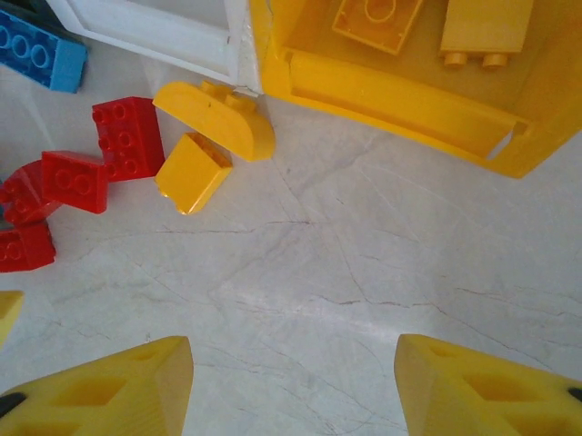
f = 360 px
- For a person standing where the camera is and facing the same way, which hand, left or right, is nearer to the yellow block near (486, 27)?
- right
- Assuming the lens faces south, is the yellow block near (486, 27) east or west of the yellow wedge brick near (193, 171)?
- west
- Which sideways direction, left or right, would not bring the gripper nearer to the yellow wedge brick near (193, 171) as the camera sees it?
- right
